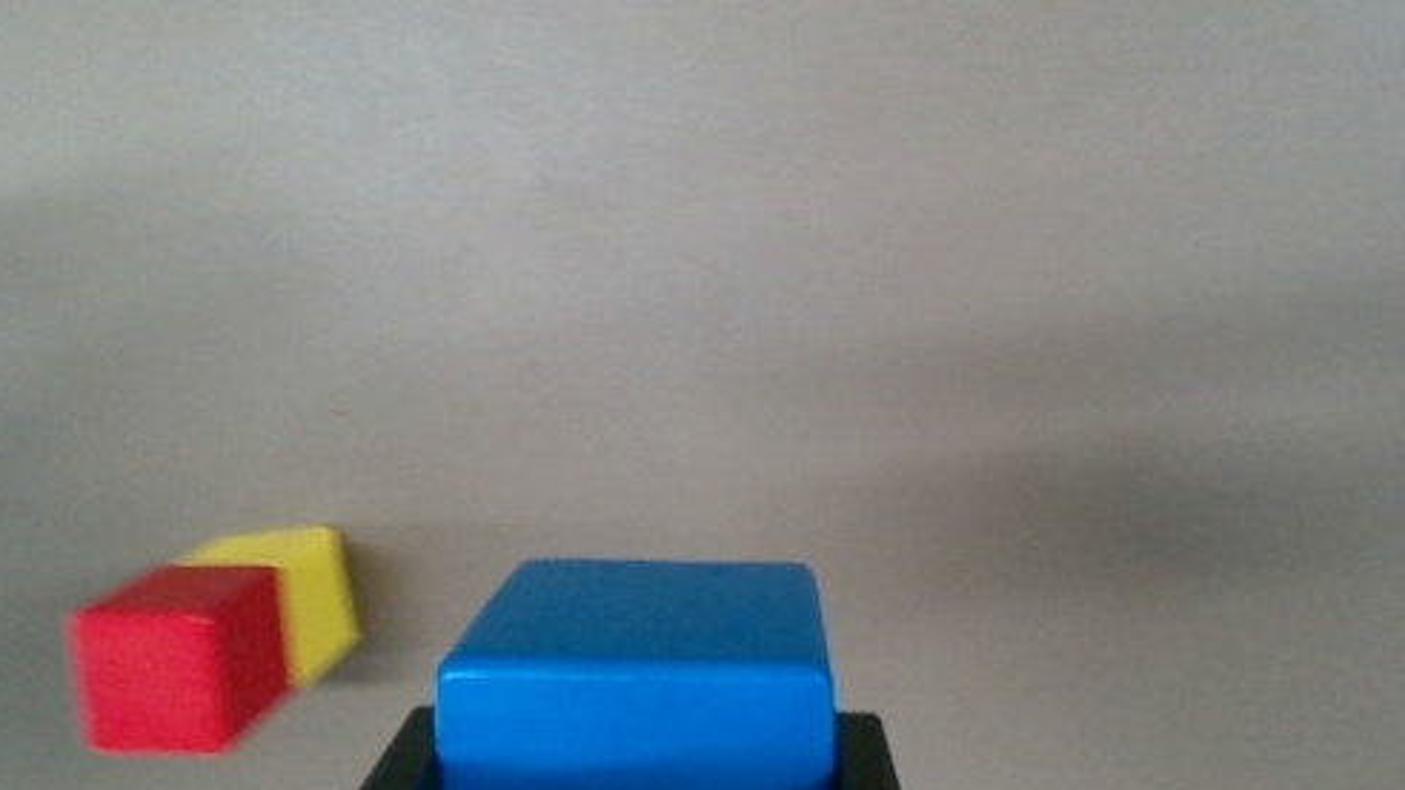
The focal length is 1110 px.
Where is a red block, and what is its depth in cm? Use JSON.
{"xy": [181, 654], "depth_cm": 34.4}
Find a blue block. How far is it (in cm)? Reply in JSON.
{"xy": [633, 708], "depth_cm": 13.8}
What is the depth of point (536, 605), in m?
0.16
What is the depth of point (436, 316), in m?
0.43
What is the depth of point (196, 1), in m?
0.42
